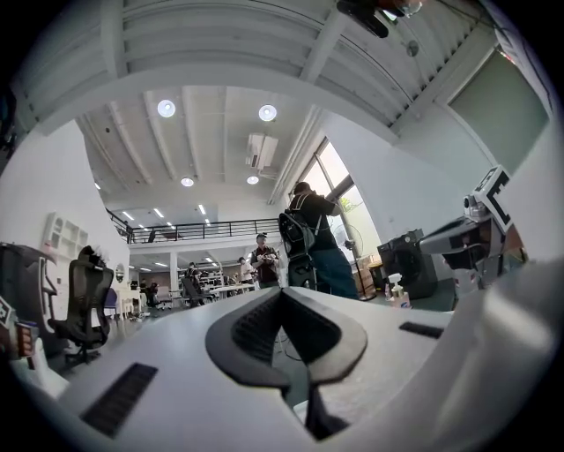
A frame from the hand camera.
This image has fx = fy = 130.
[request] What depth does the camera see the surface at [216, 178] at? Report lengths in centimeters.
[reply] Close to 641.6 cm.
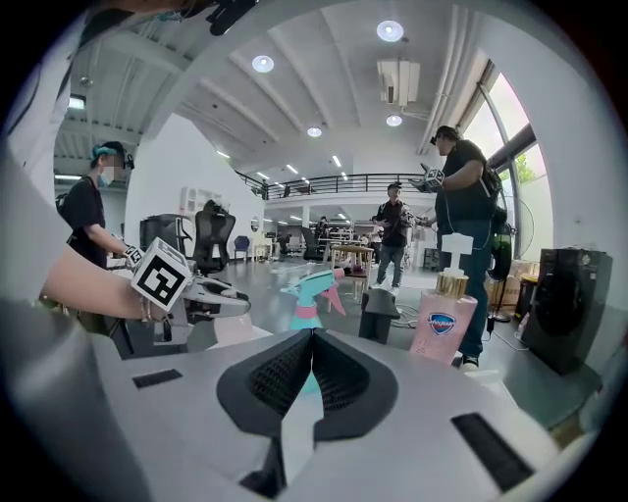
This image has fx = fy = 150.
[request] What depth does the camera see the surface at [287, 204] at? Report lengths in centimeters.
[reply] Close to 649.5 cm.
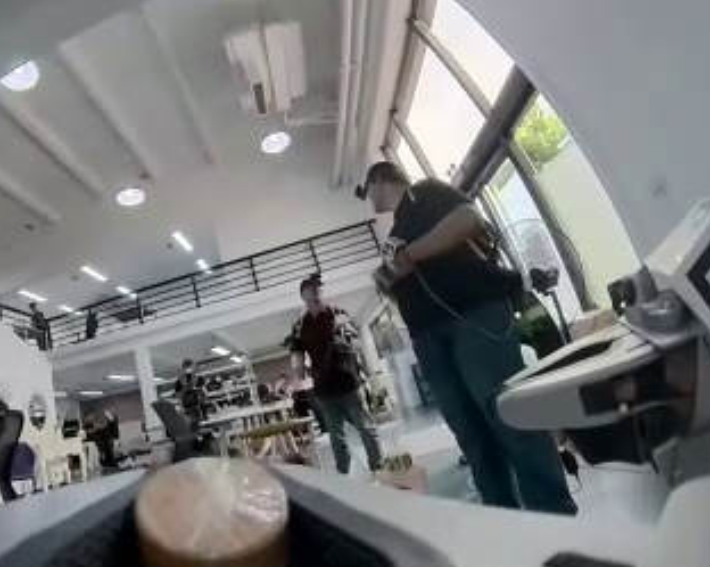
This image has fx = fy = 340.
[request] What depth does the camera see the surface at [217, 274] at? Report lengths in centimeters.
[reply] Close to 643.1 cm.
